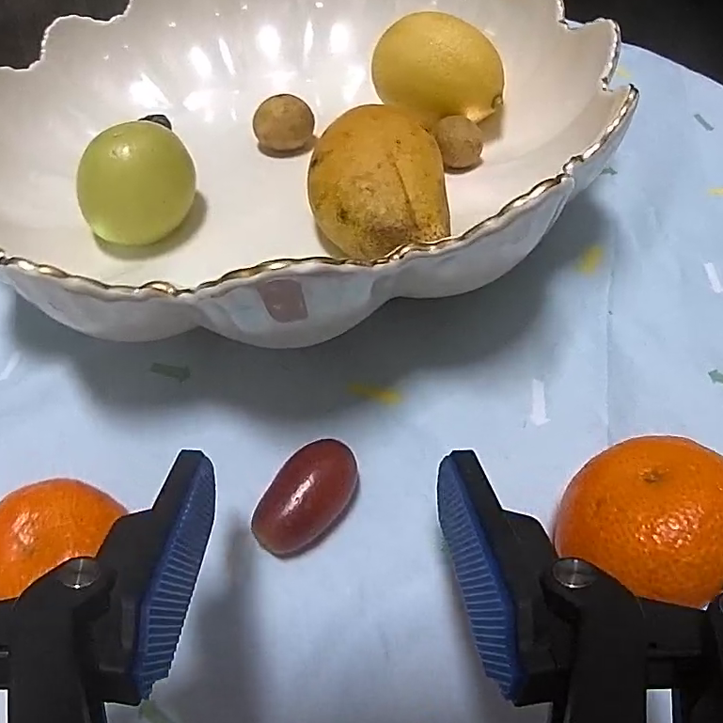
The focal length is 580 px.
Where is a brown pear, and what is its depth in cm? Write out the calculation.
Location: (377, 182)
Opposite edges: (308, 202), (442, 161)
Apparent size = sqrt((442 - 308)**2 + (202 - 161)**2) = 140 px
Real size ~ 4.8 cm
Distance from the camera = focal length * real size / apparent size = 580 * 4.8 / 140 = 19.9 cm
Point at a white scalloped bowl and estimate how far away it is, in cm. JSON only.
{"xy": [107, 297], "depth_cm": 12.8}
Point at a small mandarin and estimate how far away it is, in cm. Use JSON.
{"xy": [46, 534], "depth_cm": 11.3}
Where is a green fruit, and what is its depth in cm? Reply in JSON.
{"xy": [135, 182], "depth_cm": 19.7}
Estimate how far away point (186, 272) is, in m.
0.21
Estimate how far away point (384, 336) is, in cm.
18.4
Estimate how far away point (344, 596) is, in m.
0.13
